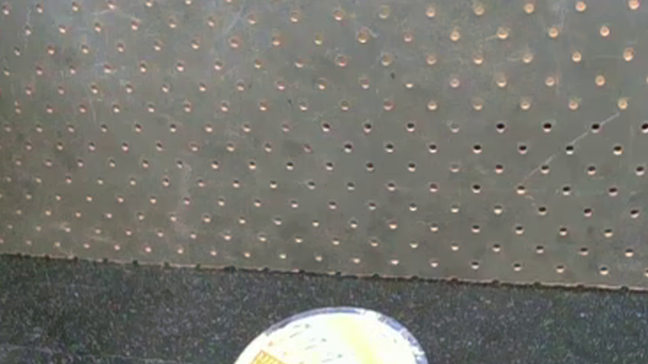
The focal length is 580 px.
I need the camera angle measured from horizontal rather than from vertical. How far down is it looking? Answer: 27 degrees
